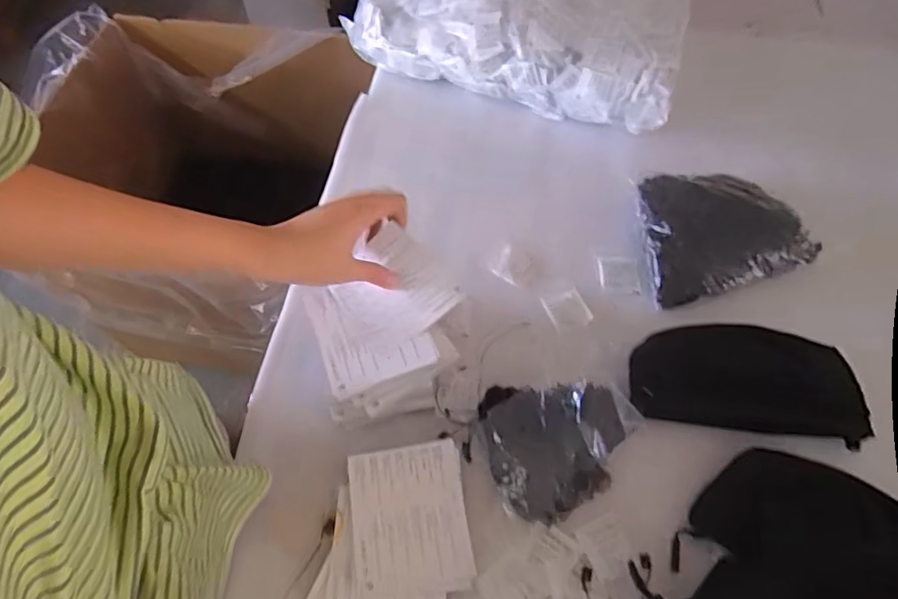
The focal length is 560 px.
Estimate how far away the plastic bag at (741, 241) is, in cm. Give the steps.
Edges: (647, 243), (821, 244)
Real size ≈ 17.6 cm
Size in the image = √((821 - 647)² + (244 - 243)²) = 174 px
Distance = focal length · real size / size in the image = 560 · 17.6 / 174 = 56.6 cm
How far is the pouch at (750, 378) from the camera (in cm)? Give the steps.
Edges: (629, 361), (865, 397)
Real size ≈ 20.7 cm
Size in the image = √((865 - 629)² + (397 - 361)²) = 239 px
Distance = focal length · real size / size in the image = 560 · 20.7 / 239 = 48.5 cm
